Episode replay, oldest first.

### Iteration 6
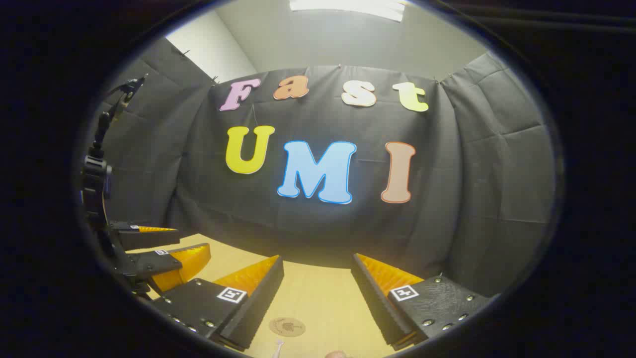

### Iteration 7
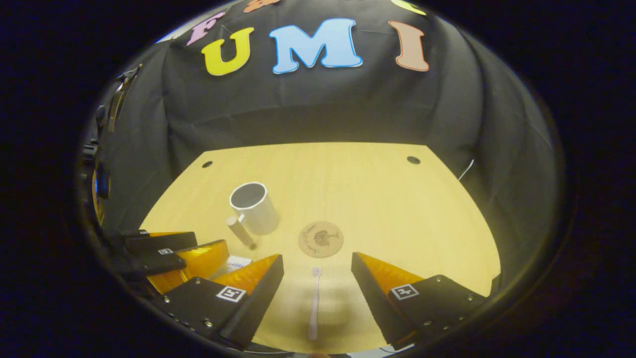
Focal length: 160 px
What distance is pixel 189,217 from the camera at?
359 mm.
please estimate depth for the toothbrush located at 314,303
199 mm.
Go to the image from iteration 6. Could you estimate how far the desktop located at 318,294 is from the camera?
449 mm.
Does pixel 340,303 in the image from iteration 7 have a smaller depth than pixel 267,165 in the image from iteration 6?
Yes.
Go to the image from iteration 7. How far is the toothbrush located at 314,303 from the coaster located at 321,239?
155 mm.
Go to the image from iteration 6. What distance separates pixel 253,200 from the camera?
780 mm.
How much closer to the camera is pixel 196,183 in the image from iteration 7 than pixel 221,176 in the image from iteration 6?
310 mm.
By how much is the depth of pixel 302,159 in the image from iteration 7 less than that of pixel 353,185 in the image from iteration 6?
94 mm.
